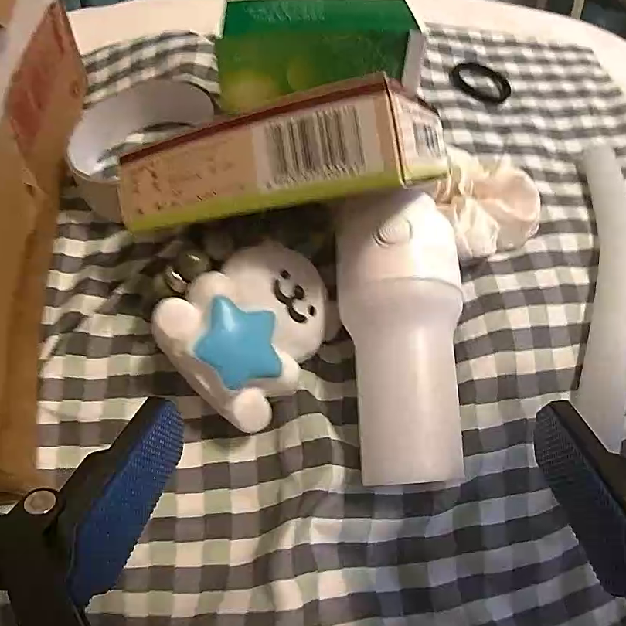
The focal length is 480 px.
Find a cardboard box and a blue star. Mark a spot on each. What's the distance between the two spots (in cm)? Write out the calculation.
Cardboard box: pixel (356, 136), depth ~ 12.0 cm
Blue star: pixel (236, 345), depth ~ 13.5 cm
Offset across the image ~ 6.6 cm
Depth offset = 13.5 - 12.0 = 1.5 cm
Straight-line distance = sqrt(offset across the image**2 + depth offset**2) = sqrt(6.6**2 + 1.5**2) = 6.8 cm
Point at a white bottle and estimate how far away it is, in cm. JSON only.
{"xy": [399, 276], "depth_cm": 14.4}
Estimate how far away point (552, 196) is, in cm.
22.7
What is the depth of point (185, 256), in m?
0.152
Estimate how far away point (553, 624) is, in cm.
11.8
